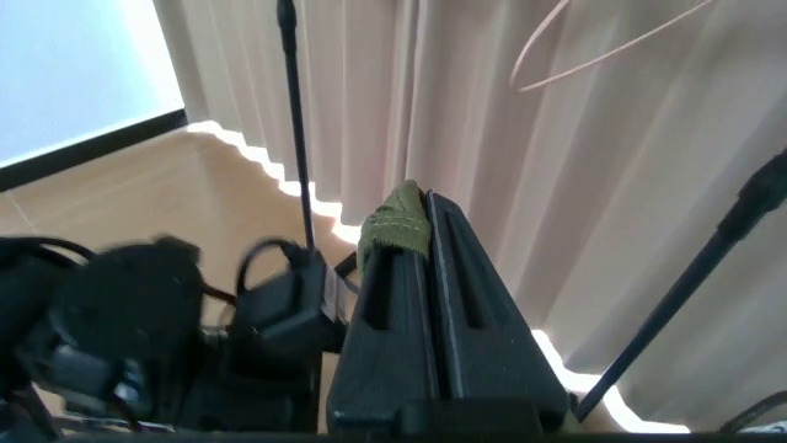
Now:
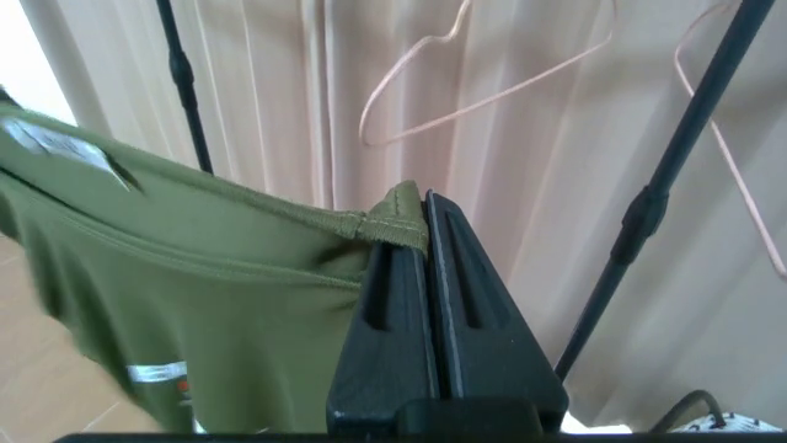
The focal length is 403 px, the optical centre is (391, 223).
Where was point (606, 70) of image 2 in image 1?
[736, 32]
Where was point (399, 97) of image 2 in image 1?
[491, 55]
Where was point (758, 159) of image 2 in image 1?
out of view
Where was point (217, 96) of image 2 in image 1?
[305, 48]
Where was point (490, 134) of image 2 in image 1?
[585, 100]
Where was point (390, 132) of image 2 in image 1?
[477, 92]
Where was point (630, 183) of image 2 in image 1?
[740, 163]
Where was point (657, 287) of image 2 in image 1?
[752, 281]
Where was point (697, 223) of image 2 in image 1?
out of view
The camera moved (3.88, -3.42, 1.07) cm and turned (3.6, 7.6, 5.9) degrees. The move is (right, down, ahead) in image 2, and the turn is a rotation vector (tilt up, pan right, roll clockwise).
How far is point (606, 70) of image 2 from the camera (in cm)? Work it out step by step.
Same point in image 1: (736, 32)
Lens distortion: small
With the camera's turn undone = (736, 32) rotated by (-3.6, -7.6, -5.9) degrees = (628, 50)
Parallax in x = 628 - 606 = 22 px
Pixels from centre = 628 - 391 = 237 px
Depth = (focal length · move right - pixels from centre · move ahead) / parallax = (403 · 3.88 - 237 · 1.07) / 22 = (1563.64 - 253.59) / 22 = 1310.05 / 22 = 59.5 cm
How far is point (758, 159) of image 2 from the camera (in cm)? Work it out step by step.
Same point in image 1: out of view, so can't triangulate
Depth by eye ≈ 58.1 cm
